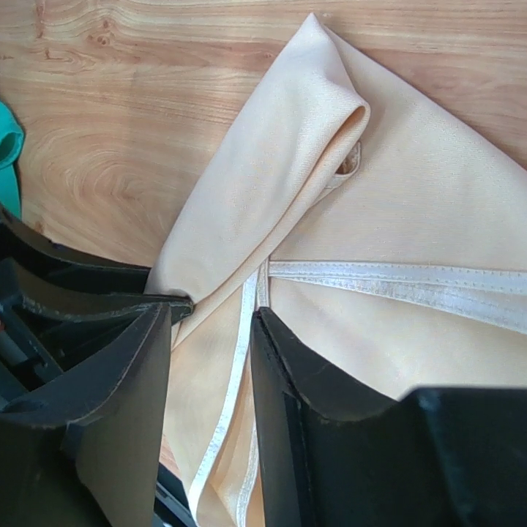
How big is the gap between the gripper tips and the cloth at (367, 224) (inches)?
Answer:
Around 3.8 in.
